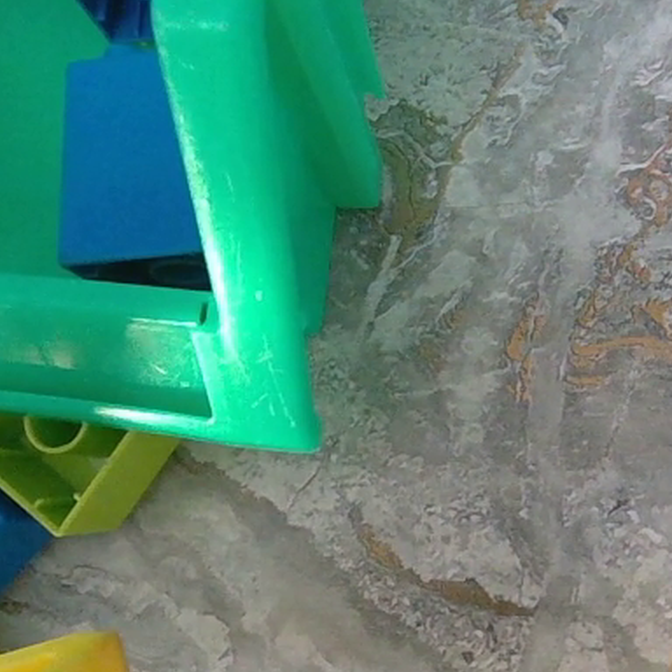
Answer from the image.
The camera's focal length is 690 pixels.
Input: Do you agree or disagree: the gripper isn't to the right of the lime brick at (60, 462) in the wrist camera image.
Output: disagree
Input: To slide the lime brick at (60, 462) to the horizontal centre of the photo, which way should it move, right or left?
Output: right
